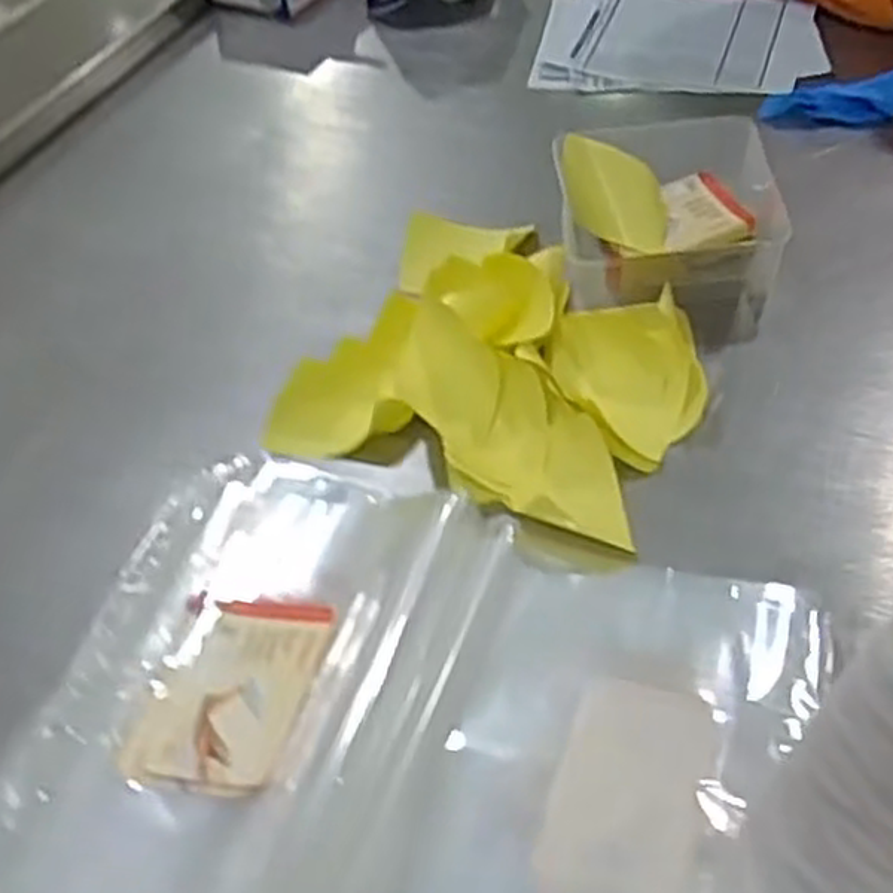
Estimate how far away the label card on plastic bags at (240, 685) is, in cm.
66.0
